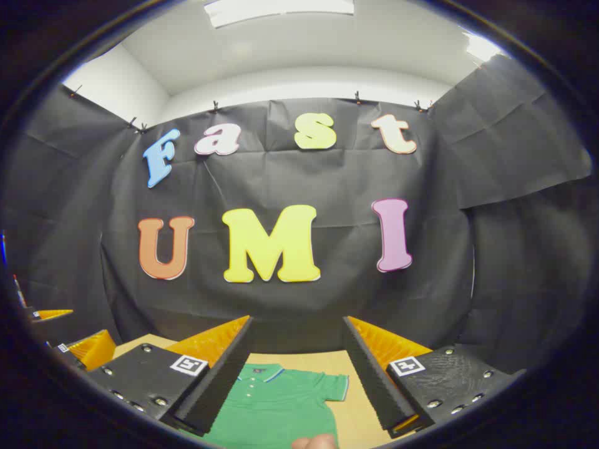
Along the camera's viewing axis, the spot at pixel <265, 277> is 0.69 metres out.
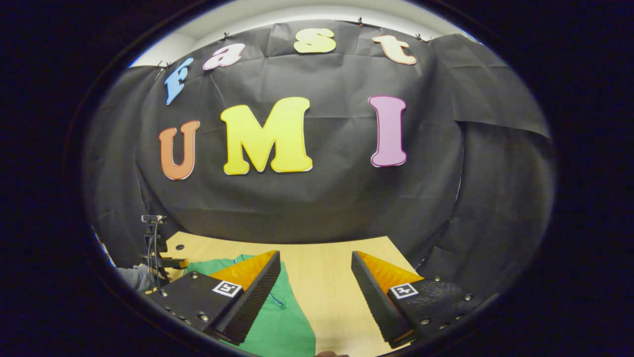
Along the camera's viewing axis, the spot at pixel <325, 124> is 0.54 metres out.
